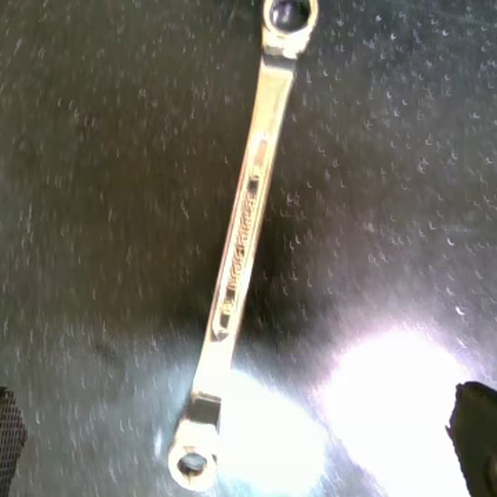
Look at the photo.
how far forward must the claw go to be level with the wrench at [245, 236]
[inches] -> 3.8 inches.
